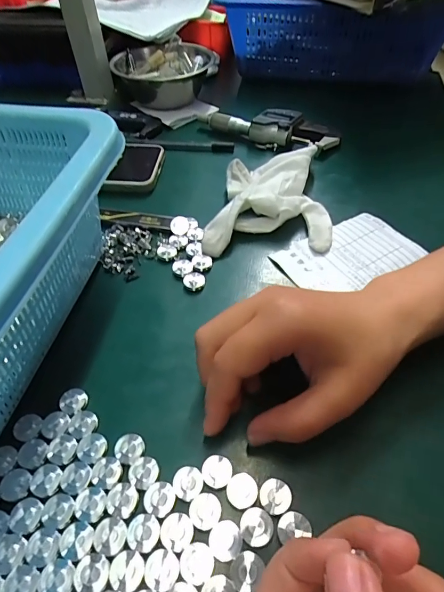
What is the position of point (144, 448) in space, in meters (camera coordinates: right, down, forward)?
(-0.042, 0.082, 0.205)

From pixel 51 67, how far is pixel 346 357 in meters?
0.558

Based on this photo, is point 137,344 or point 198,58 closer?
point 137,344

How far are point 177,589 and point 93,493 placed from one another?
5.9cm

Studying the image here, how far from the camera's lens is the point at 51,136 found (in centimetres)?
25.8

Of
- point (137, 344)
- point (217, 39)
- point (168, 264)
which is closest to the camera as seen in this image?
point (137, 344)

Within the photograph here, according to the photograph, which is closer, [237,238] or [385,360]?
[385,360]

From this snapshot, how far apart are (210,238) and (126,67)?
344mm

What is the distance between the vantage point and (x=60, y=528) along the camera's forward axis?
18.1 centimetres

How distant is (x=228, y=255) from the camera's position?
30.4 cm

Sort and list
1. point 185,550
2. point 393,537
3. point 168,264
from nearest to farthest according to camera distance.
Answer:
point 393,537 → point 185,550 → point 168,264

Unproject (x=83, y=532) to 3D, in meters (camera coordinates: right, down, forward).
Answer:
(-0.065, 0.111, 0.179)

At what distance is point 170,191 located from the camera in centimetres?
36.9

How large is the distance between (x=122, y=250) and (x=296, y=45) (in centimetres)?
37.9

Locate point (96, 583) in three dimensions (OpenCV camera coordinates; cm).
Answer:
(-5.4, 12.5, 16.6)

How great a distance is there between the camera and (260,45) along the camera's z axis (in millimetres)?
494

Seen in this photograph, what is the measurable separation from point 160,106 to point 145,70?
0.057 m

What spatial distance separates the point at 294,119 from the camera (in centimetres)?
41.5

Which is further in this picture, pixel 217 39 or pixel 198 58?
pixel 217 39

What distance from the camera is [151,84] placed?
44.4 centimetres

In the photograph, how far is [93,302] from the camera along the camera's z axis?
28.0 cm

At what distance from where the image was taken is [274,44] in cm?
48.8

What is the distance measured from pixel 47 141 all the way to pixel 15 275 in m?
0.102
